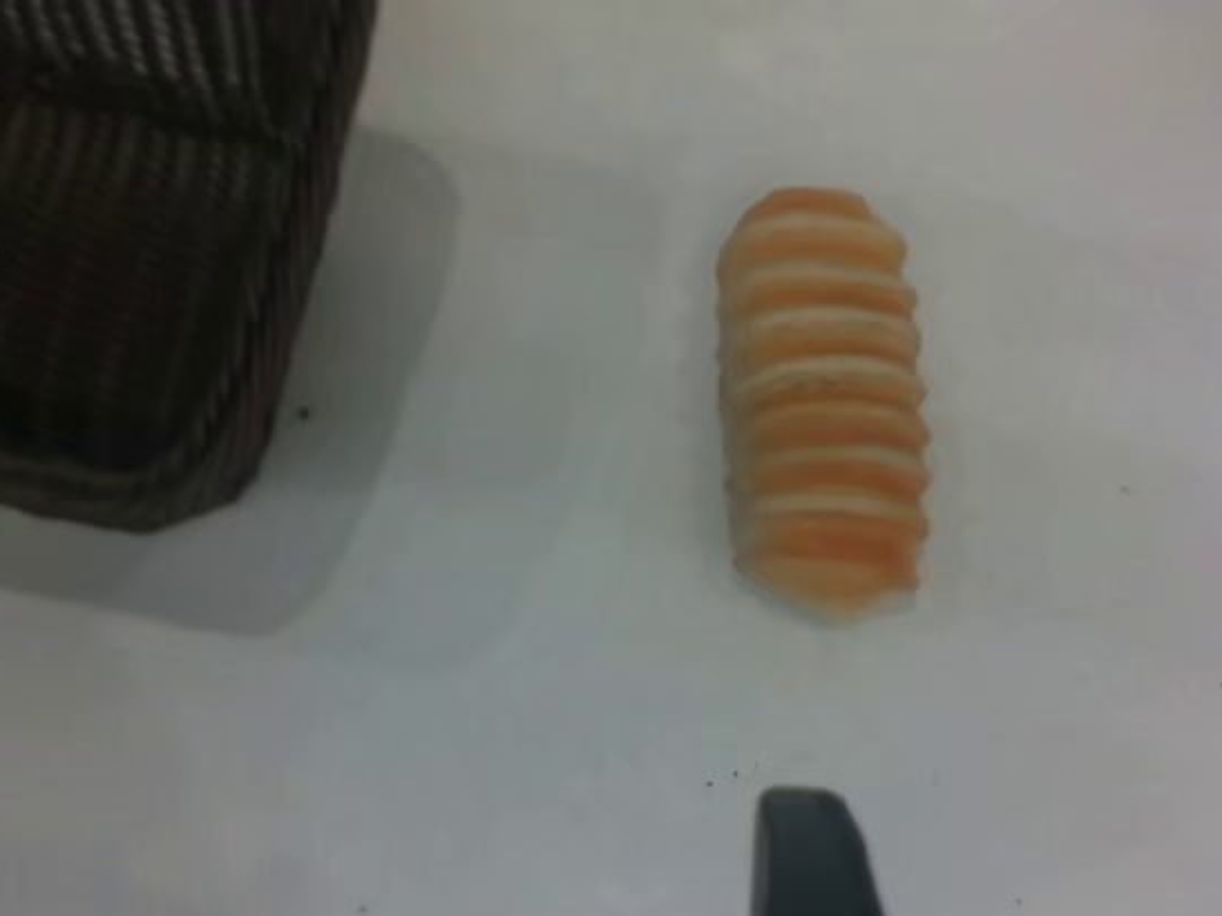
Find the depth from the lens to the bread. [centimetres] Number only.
41.7
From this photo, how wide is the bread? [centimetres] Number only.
6.3
